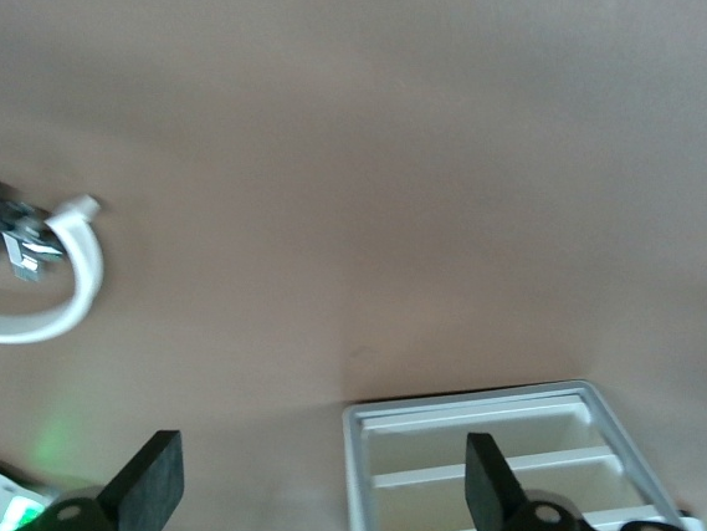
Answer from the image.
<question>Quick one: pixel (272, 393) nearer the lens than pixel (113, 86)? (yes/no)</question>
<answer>No.</answer>
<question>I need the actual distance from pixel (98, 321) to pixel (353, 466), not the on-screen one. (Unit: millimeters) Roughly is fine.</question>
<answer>270 mm.</answer>
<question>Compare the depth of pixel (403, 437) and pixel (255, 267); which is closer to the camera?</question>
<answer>Pixel (255, 267).</answer>
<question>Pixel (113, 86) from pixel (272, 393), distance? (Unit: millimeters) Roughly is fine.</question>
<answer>324 mm.</answer>
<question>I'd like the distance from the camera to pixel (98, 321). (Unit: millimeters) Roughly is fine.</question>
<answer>419 mm.</answer>
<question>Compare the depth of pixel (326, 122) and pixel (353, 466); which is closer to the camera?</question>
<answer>Pixel (326, 122).</answer>
